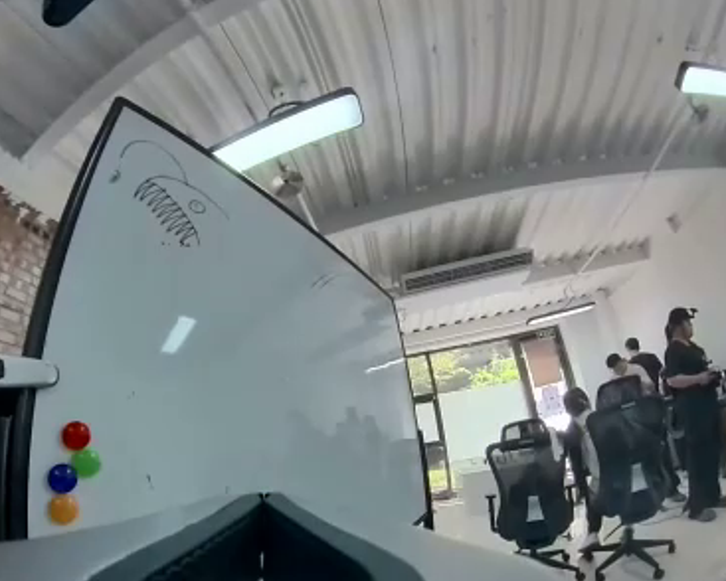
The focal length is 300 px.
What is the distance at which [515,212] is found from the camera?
8.239 feet

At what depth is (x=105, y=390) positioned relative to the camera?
0.695ft

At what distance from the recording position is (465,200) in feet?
6.985

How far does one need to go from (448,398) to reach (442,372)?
33.9 centimetres

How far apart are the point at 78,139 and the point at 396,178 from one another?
194.5 cm

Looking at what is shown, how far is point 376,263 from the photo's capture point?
9.216 feet

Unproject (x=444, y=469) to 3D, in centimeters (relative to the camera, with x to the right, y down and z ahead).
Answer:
(112.9, 216.5, 342.0)

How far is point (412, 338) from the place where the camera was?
4064 mm

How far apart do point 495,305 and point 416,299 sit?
4.943 ft

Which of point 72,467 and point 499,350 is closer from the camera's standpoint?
point 72,467

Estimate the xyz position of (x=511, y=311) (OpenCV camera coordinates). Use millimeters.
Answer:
(1990, 223, 4054)

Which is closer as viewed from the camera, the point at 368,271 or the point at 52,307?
the point at 52,307

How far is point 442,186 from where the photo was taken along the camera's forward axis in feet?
7.134

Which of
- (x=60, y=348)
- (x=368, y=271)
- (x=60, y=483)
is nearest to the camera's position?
(x=60, y=483)

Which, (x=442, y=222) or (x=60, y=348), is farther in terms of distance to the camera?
(x=442, y=222)

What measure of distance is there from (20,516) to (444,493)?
4.182 metres

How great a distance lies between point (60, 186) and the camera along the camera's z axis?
1149 mm

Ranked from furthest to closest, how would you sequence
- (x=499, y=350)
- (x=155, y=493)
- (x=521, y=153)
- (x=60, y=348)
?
(x=499, y=350), (x=521, y=153), (x=155, y=493), (x=60, y=348)

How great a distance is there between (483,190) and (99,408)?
234.3 cm

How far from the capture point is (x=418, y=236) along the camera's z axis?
2.595m

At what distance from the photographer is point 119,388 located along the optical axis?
0.744ft

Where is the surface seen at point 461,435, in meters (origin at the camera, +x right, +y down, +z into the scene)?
(1.329, 1.761, 3.574)

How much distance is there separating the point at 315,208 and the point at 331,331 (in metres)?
1.668
